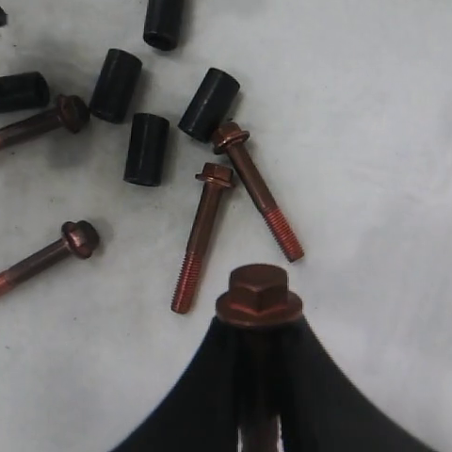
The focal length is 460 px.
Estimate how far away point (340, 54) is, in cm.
22.9
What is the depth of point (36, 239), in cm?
23.5
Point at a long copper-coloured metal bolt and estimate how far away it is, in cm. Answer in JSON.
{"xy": [78, 240], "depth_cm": 21.8}
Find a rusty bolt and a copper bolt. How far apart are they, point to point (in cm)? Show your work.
Rusty bolt: at (258, 300), depth ≈ 9.4 cm
Copper bolt: at (217, 176), depth ≈ 21.9 cm
Offset across the image ≈ 3.8 cm
Depth offset = 21.9 - 9.4 = 12.5 cm
Straight-line distance = sqrt(offset across the image^2 + depth offset^2) = sqrt(3.8^2 + 12.5^2) = 13.1 cm
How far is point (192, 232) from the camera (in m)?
0.223
